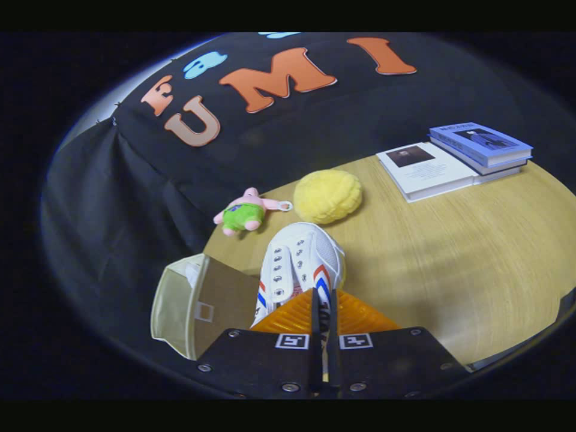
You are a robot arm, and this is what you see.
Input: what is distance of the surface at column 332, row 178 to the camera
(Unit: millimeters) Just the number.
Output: 399
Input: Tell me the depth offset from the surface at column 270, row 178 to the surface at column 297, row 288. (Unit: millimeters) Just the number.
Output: -649
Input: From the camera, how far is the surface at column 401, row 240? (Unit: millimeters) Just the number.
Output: 299
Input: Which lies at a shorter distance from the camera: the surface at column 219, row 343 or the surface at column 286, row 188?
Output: surface at column 219, row 343
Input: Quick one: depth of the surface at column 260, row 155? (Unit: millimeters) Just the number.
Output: 722
